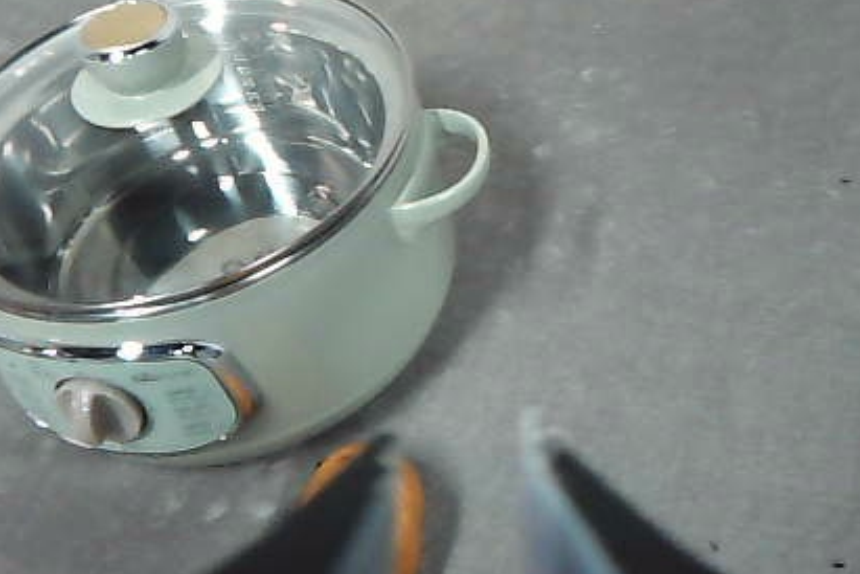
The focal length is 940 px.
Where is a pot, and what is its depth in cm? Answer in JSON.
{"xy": [187, 210], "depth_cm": 55.0}
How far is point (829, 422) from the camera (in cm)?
45.9
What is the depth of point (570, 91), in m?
0.652
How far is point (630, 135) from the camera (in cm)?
61.4
